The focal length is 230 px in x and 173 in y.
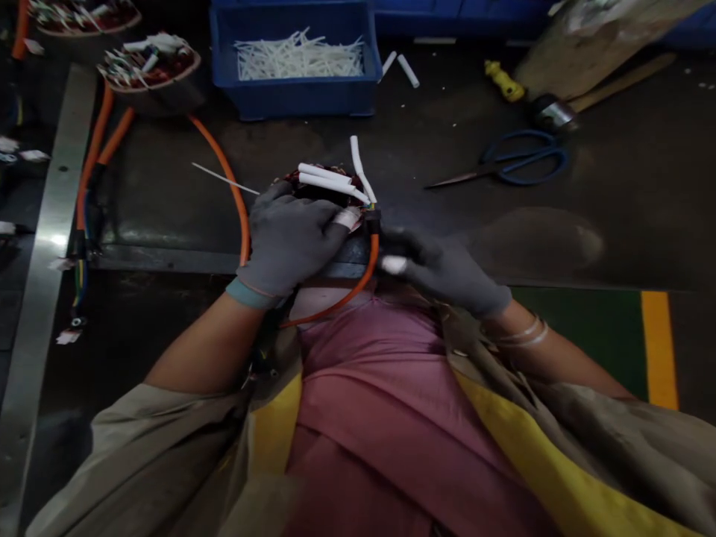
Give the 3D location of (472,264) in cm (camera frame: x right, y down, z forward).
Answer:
(11.4, -0.6, 23.7)

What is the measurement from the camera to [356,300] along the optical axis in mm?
449

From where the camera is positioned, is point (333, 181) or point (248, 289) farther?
point (333, 181)

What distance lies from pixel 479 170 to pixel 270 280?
0.334m

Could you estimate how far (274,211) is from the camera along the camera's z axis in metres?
0.216

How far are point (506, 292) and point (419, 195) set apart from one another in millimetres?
196

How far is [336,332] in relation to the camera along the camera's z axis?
365mm

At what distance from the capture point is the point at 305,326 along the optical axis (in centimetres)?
41.4

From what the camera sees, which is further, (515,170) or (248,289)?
(515,170)

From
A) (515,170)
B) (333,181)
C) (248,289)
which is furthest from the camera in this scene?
(515,170)

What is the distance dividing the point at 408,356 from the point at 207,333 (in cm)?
20.9

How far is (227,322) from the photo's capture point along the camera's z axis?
0.220 meters

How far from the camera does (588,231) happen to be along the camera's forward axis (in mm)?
334

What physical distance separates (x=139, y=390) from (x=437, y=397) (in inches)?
10.69

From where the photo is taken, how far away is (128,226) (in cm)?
30.9

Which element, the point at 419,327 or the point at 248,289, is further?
the point at 419,327

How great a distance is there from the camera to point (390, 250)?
29.2cm

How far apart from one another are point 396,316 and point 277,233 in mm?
268

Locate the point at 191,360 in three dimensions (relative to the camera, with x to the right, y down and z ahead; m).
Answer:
(-0.158, 0.115, 0.218)

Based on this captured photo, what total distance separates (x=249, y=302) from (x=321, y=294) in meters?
0.217

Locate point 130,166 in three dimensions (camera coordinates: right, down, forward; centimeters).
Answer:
(-31.7, -18.8, 31.5)

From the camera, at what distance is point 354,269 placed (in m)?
0.313

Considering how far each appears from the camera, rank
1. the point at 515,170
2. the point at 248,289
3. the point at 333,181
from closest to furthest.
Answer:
the point at 248,289 < the point at 333,181 < the point at 515,170
